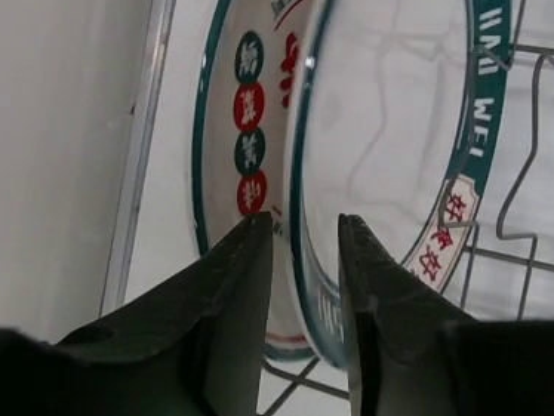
The surface at (357, 314) lies at roughly 8.5 cm from the camera.
The depth of the surface at (227, 250) is 11.6 cm.
The z-distance from the camera to the surface at (243, 268) is 11.3 cm.
The camera's distance to the surface at (28, 111) comes out to 35.6 cm.
